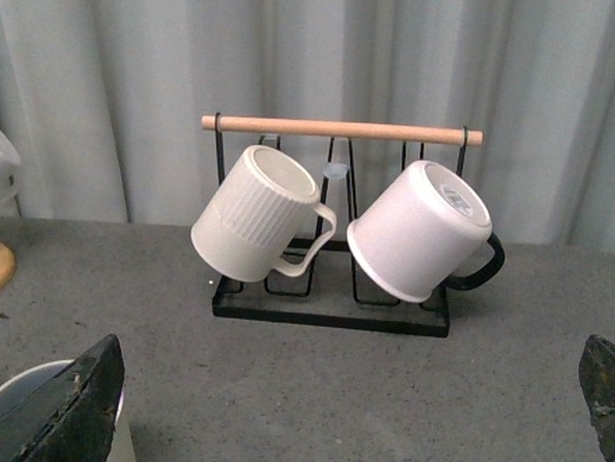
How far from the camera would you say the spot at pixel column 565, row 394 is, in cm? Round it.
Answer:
46 centimeters
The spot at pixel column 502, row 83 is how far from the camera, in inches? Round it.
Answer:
24 inches
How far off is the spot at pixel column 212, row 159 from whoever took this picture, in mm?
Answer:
558 millimeters
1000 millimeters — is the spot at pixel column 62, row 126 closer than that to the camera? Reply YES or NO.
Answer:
YES
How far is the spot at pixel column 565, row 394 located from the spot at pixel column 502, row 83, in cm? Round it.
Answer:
34 centimeters
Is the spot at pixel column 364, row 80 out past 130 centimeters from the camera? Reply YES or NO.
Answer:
NO
